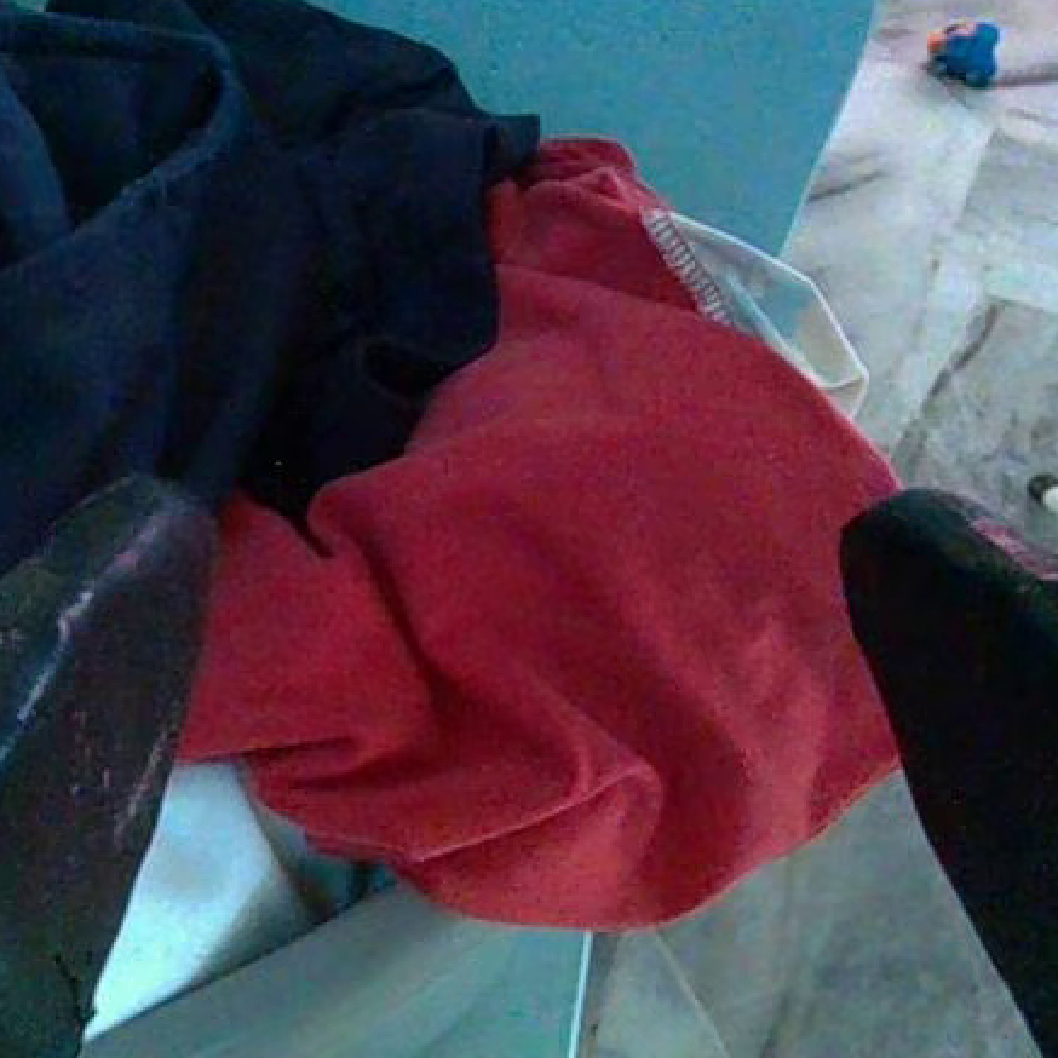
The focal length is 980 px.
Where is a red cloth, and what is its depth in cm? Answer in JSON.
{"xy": [550, 676], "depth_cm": 15.8}
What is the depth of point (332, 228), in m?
0.230
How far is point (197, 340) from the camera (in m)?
0.197
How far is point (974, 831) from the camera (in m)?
0.080
